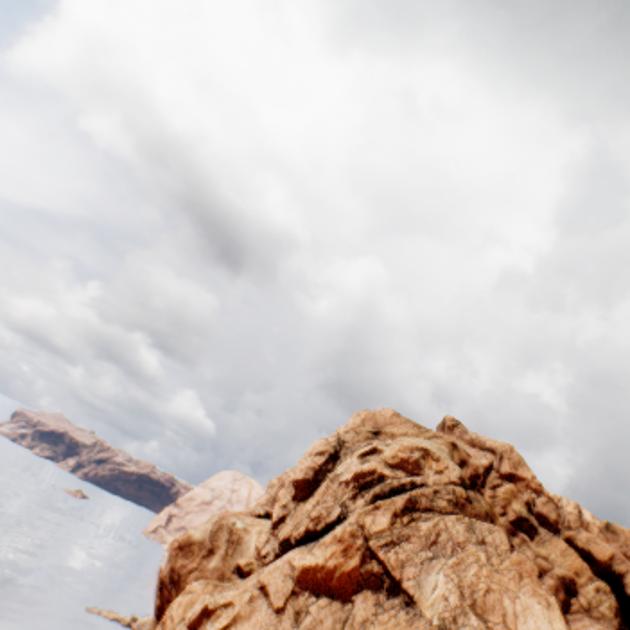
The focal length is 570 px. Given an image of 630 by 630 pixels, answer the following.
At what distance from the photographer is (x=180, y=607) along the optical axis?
115 ft

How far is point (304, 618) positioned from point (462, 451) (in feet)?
49.2

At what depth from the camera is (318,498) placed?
35135mm

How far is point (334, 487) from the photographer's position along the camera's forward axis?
34839 millimetres

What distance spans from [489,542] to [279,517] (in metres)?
12.9

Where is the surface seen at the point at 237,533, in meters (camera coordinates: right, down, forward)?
(-5.42, 17.95, 46.45)

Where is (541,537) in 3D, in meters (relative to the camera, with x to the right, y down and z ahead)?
(15.01, 15.30, 35.50)

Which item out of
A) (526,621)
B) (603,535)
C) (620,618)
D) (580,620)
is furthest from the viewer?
(603,535)

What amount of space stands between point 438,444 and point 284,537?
11522 mm

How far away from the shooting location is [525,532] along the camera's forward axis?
3548 cm

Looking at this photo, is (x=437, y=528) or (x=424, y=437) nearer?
(x=437, y=528)

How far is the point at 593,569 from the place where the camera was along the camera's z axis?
115 feet

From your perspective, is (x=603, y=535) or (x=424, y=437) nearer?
(x=424, y=437)

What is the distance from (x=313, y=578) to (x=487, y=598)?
30.2 ft

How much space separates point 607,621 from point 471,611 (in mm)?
10983

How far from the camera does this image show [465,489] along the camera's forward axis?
3568 cm

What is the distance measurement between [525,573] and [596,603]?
697 cm

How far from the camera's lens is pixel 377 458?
3507cm

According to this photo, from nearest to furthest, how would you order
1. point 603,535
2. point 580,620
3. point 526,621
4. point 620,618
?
1. point 526,621
2. point 580,620
3. point 620,618
4. point 603,535

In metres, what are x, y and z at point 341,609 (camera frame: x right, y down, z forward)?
(1.73, 15.97, 30.16)

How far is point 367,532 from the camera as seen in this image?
3133 centimetres

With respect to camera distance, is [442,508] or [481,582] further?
[442,508]

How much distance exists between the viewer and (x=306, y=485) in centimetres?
3603
